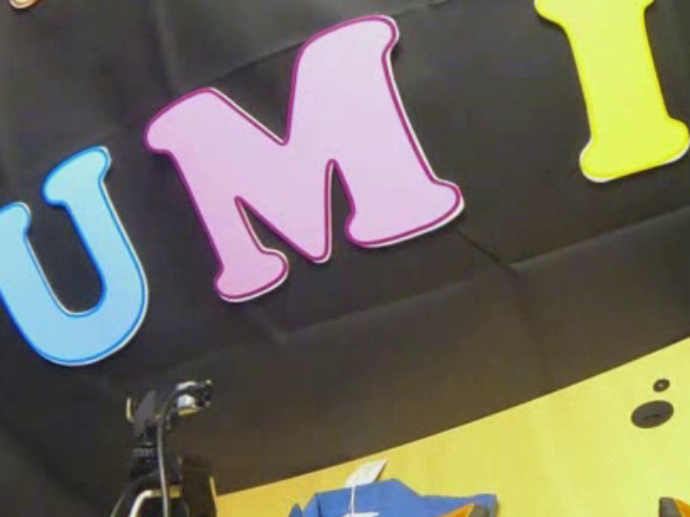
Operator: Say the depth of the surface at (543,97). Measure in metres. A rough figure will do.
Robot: 0.61 m.
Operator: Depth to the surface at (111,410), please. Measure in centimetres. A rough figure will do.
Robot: 82 cm.
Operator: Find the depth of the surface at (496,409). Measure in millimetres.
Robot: 734 mm.
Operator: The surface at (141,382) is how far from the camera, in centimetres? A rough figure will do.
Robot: 79 cm.
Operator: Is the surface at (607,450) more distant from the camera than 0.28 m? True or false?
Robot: True.
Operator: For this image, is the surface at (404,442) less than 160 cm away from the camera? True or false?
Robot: True.
